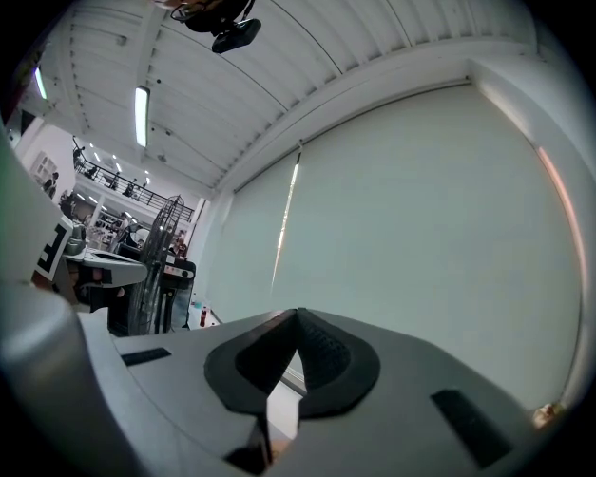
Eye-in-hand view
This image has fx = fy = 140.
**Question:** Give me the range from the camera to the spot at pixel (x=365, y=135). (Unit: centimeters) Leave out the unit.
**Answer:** 88.9

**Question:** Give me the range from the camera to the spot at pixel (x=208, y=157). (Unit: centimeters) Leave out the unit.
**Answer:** 221.4

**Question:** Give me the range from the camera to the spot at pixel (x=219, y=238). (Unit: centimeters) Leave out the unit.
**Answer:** 236.2

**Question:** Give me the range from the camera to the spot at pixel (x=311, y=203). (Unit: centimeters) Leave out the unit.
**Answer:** 103.9

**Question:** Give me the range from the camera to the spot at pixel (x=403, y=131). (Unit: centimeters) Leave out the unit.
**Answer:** 67.9

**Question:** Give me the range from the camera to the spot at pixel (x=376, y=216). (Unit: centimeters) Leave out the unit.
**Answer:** 67.5

